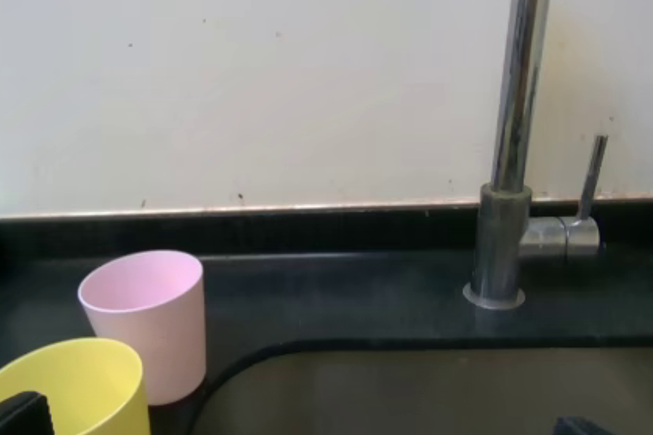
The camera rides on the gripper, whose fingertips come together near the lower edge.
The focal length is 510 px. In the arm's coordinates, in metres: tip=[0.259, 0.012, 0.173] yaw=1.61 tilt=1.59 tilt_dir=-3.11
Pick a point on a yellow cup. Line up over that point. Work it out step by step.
Yellow cup: pixel (84, 371)
Going straight down, the gripper lands: below the image
Error right in the image ≈ -0.126 m
Error up in the image ≈ 0.138 m
Image right, in the arm's axes = (cos(yaw), sin(yaw)) = (cos(1.61), sin(1.61)) = (-0.039, 0.999)
Image up, in the arm's axes = (-sin(yaw), cos(yaw)) = (-0.999, -0.039)
Move = error right × image right + error up × image up = -0.126 × (-0.039, 0.999) + 0.138 × (-0.999, -0.039) = (-0.133, -0.131) m
Target = tip + move = (0.259, 0.012) + (-0.133, -0.131) = (0.126, -0.119) m
Length of the move = √((-0.133)² + (-0.131)²) = 0.187 m
Already lined up (within 0.02 m)? 0.187 ≥ 0.02, so no
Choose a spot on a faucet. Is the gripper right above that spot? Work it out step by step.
Faucet: pixel (516, 237)
Going straight down, the gripper lands: below the image
Error right in the image ≈ 0.149 m
Error up in the image ≈ 0.277 m
Image right, in the arm's axes = (cos(yaw), sin(yaw)) = (cos(1.61), sin(1.61)) = (-0.039, 0.999)
Image up, in the arm's axes = (-sin(yaw), cos(yaw)) = (-0.999, -0.039)
Move = error right × image right + error up × image up = 0.149 × (-0.039, 0.999) + 0.277 × (-0.999, -0.039) = (-0.283, 0.138) m
Target = tip + move = (0.259, 0.012) + (-0.283, 0.138) = (-0.024, 0.150) m
Length of the move = √((-0.283)² + 0.138²) = 0.315 m
Lined up (within 0.02 m)? 0.315 ≥ 0.02, so no
